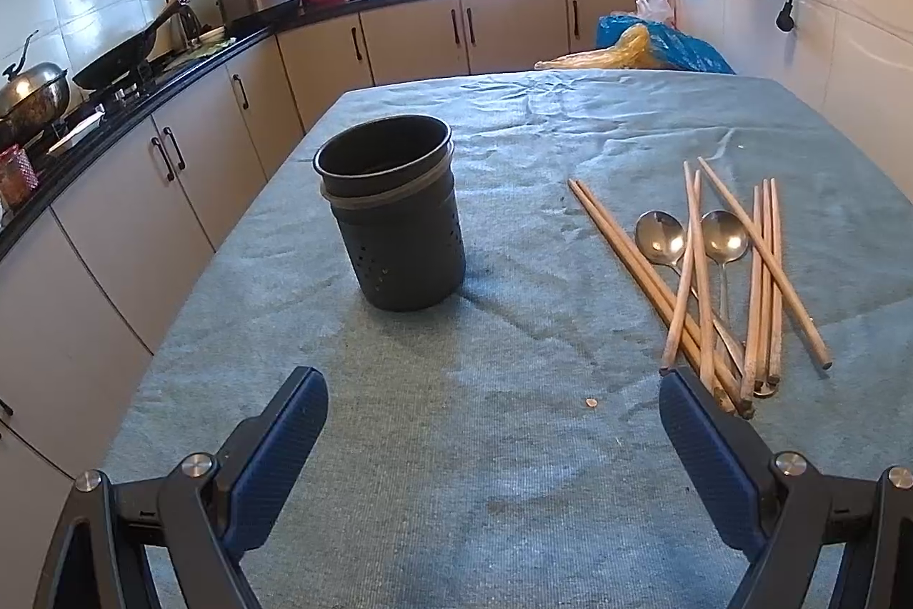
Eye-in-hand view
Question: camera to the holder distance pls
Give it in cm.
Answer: About 22.8 centimetres.

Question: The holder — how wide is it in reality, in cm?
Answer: About 7.0 centimetres.

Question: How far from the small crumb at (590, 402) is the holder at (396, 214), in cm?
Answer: About 14.2 centimetres.

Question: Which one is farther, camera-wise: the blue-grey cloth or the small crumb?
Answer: The small crumb.

